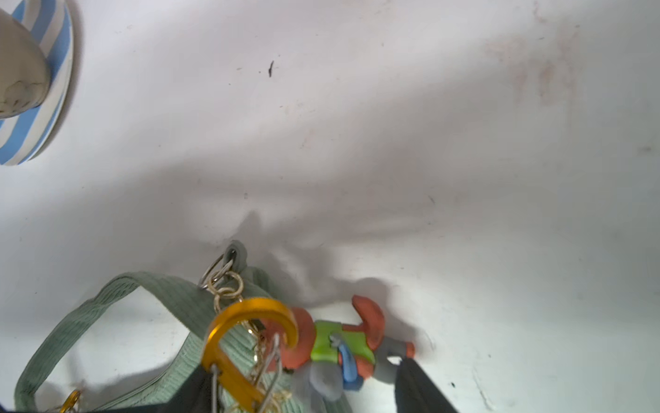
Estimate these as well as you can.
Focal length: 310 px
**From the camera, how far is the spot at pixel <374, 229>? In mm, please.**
182 millimeters

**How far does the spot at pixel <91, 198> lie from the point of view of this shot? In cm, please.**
28.6 centimeters

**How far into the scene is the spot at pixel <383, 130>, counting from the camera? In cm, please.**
18.5 centimeters

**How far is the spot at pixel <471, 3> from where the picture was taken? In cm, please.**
17.1 centimeters

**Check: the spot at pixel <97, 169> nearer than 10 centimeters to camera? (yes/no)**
no

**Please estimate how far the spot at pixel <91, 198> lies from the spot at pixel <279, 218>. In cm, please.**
21.4 centimeters

